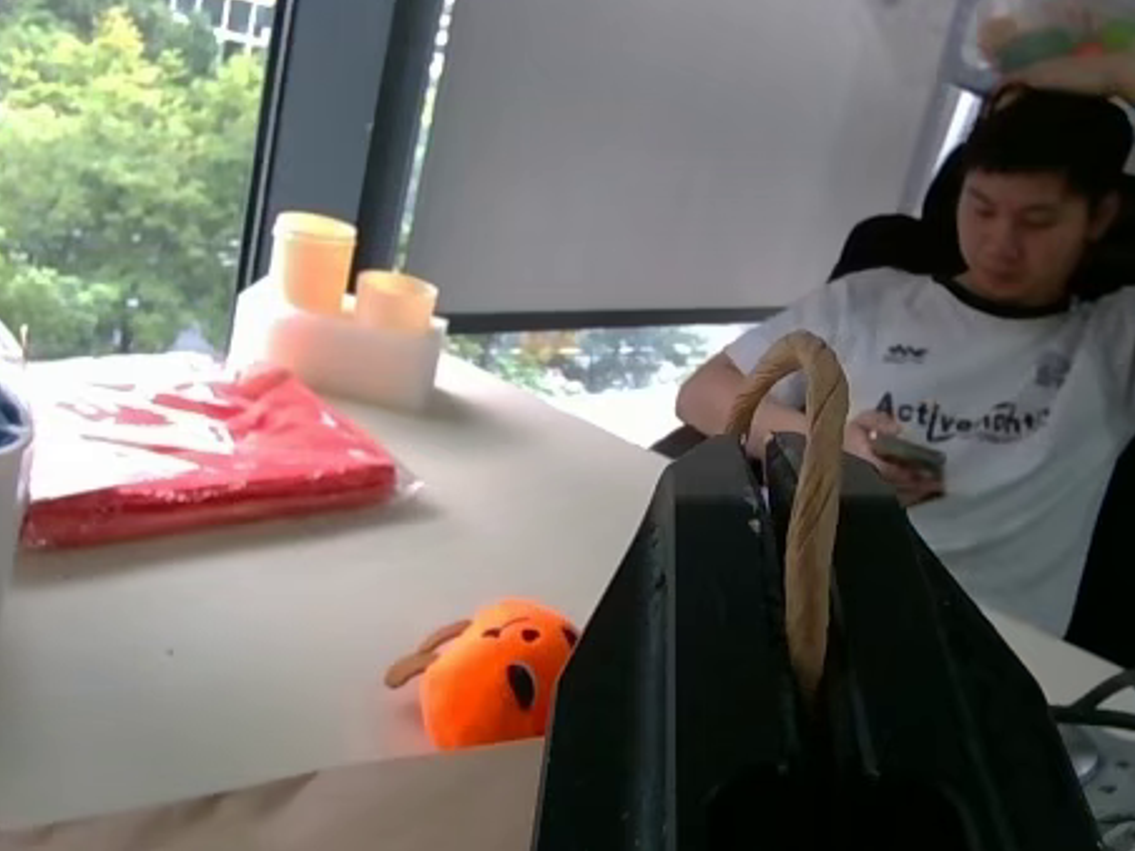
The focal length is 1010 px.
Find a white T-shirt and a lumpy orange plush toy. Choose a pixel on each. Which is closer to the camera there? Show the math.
White T-shirt: at (1033, 402), depth ≈ 103.8 cm
Lumpy orange plush toy: at (490, 669), depth ≈ 39.7 cm
Depths: 39.7 < 103.8
Closer: lumpy orange plush toy
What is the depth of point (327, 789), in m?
0.35
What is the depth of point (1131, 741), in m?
0.32
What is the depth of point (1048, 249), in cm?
96.8
